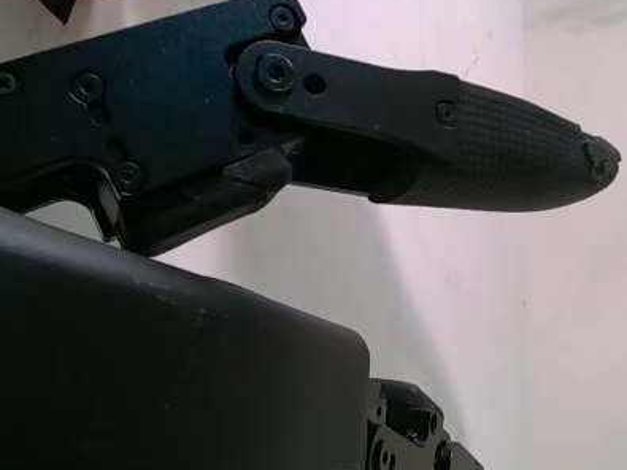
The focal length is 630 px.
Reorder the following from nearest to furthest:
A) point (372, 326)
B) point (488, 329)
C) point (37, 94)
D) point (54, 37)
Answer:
1. point (37, 94)
2. point (54, 37)
3. point (372, 326)
4. point (488, 329)

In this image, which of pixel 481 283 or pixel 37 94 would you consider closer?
pixel 37 94

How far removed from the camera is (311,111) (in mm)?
89

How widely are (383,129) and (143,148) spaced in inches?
1.35

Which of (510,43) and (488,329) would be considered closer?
(488,329)

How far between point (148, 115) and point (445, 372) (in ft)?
1.207

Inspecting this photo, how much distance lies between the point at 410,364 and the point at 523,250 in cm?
27.6

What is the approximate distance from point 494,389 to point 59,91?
467 millimetres

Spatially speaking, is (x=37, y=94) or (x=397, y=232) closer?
(x=37, y=94)

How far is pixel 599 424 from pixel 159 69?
24.90 inches

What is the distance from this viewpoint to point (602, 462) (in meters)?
0.594

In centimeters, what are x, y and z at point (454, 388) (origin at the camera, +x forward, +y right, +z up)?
(42.9, 9.5, -10.3)

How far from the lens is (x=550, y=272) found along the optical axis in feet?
2.245

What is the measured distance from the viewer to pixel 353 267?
1.102ft

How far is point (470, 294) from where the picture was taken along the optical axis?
1.558ft

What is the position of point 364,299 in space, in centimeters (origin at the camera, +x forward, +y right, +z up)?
(34.1, 2.7, -3.4)

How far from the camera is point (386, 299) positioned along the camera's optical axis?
36.2 cm

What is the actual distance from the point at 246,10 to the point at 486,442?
44.1 cm

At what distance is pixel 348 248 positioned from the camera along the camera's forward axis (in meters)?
0.335

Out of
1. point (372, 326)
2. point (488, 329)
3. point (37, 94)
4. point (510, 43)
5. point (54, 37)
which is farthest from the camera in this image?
point (510, 43)

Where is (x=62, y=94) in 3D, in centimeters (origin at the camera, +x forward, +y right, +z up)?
(8.1, -3.3, 1.9)

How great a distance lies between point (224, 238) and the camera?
257mm

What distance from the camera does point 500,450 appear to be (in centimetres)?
49.2
